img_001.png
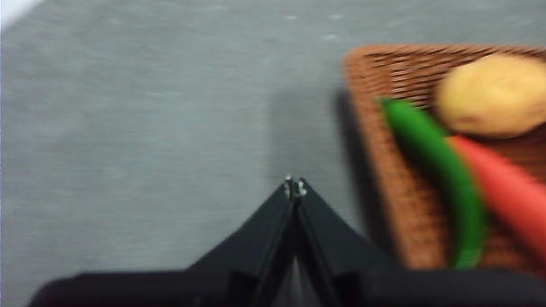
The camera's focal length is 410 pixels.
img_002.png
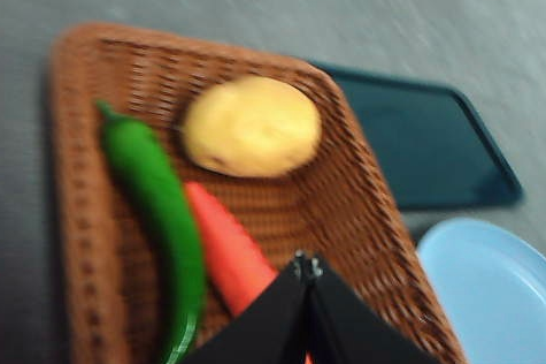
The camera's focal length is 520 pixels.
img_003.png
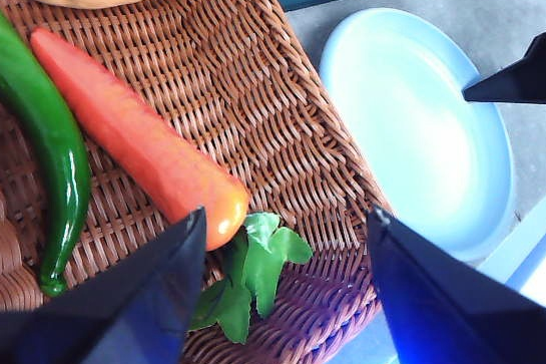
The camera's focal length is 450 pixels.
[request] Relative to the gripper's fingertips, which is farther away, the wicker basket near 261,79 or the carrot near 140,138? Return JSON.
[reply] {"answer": "wicker basket"}
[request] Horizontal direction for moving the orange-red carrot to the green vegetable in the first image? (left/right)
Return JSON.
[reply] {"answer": "left"}
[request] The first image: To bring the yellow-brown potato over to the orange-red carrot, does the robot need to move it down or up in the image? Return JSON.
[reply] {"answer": "down"}
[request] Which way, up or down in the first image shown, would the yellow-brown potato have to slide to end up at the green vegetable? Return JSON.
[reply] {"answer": "down"}
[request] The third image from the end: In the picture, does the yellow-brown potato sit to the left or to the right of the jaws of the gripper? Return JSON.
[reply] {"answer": "right"}
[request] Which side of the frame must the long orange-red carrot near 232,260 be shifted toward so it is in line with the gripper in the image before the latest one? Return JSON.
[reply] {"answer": "right"}
